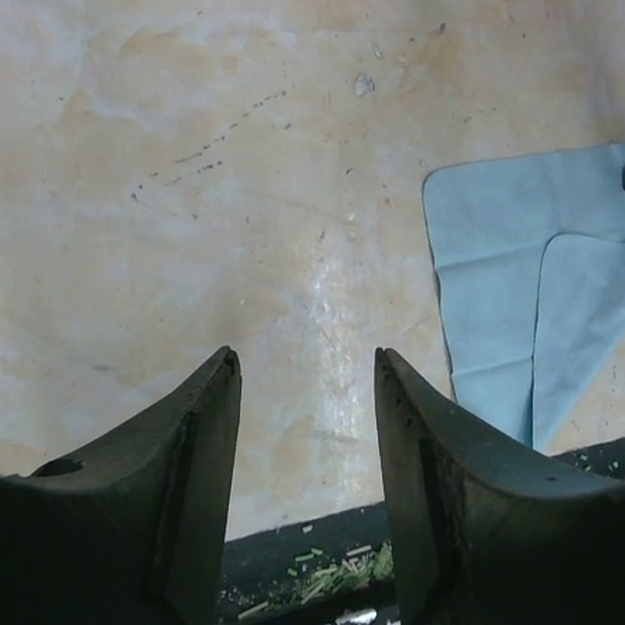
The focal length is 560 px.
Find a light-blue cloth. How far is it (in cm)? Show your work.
Position in the image: (550, 256)
Edge pixels: (545, 153), (583, 392)
Span in the image = √((583 − 545)² + (392 − 153)²) = 242 px
Actual span ≈ 10.9 cm
Depth = focal length × actual span ÷ span in the image = 560 × 10.9 ÷ 242 = 25.2 cm
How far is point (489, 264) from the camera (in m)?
0.235
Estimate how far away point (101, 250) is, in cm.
18.5
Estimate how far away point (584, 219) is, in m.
0.250
